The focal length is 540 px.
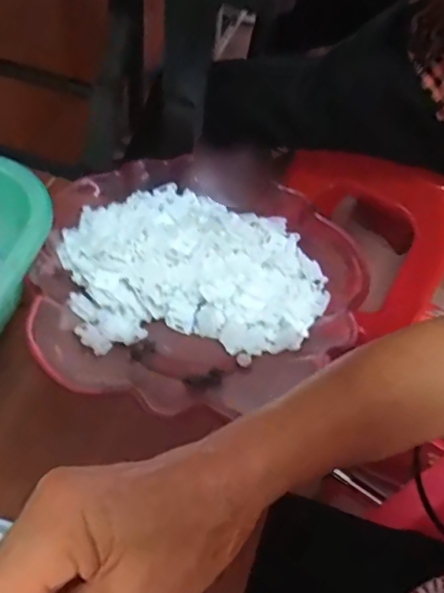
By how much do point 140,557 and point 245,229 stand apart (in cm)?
31.3

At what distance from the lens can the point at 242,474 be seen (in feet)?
0.711

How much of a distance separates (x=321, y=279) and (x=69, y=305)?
201 millimetres

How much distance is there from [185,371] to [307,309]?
10.8 centimetres

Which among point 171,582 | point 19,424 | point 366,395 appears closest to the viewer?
point 171,582

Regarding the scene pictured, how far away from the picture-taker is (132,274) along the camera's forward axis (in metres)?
0.421

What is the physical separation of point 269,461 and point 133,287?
0.228 metres

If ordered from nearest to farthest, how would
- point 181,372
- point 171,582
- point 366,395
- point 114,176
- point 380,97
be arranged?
point 171,582 < point 366,395 < point 181,372 < point 114,176 < point 380,97

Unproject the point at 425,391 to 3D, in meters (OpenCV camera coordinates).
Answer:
(0.106, 0.049, 0.281)

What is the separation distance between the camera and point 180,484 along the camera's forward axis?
0.666 ft

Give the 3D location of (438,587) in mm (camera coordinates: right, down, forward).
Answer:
(164, 221, 409)

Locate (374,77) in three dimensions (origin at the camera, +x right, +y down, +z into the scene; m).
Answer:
(0.180, -0.259, 0.643)

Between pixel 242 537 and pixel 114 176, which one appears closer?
pixel 242 537

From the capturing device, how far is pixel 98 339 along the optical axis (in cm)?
40.3

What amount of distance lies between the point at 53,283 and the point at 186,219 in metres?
0.122

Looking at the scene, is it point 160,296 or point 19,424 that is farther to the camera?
point 160,296

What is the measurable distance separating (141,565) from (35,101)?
505 mm

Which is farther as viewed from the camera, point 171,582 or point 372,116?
point 372,116

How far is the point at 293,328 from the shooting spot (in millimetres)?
419

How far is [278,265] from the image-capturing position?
17.52 inches

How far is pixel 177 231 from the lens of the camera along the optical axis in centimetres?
44.4

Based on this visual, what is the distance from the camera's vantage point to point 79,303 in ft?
1.350

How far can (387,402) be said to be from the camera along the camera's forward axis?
27.3cm
